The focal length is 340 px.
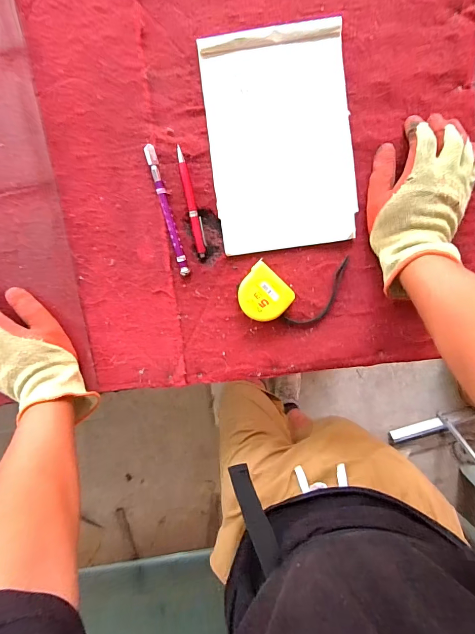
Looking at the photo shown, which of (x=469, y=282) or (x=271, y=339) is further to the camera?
(x=271, y=339)

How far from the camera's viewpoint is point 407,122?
17.16 inches

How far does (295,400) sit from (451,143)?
3.363ft

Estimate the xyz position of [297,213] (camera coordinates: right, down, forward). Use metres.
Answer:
(0.081, -0.139, 0.458)

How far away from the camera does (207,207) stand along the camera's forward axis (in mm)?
459

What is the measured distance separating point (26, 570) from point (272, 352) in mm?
344

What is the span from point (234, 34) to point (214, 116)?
0.09m

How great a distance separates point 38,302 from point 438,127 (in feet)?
1.85

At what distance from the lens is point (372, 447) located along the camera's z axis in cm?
66.1

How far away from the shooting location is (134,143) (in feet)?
1.46

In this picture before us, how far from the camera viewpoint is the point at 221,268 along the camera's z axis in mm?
474

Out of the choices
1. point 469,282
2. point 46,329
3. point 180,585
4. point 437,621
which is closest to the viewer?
point 437,621

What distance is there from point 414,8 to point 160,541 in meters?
1.84

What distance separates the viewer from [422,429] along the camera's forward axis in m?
1.39

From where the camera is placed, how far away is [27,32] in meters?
0.43

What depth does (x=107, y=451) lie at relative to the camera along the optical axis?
56.32 inches

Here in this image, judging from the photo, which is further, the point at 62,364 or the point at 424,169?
the point at 62,364

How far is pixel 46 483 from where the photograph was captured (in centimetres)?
32.5

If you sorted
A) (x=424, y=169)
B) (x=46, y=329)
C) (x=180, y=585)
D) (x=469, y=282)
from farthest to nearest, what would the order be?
(x=180, y=585), (x=46, y=329), (x=424, y=169), (x=469, y=282)

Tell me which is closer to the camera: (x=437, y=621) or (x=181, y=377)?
(x=437, y=621)

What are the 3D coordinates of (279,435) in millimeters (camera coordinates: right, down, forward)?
(87, 249, 714)

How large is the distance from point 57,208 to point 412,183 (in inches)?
17.74

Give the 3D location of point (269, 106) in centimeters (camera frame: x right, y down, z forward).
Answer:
(4.1, -27.0, 43.8)
